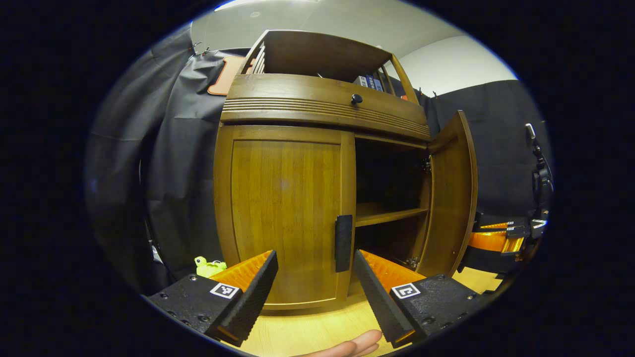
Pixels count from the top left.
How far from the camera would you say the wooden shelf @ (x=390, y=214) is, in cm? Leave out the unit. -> 37.1
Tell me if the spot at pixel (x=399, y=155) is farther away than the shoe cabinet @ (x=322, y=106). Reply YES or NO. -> YES
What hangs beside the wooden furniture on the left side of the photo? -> Dark black fabric
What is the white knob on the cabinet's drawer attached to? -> The knob is black, on the drawer front.
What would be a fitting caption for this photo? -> Gripper facing a half-open wooden cabinet
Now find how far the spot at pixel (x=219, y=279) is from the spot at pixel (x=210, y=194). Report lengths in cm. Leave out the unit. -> 57.3
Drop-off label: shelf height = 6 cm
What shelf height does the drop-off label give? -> 6 cm
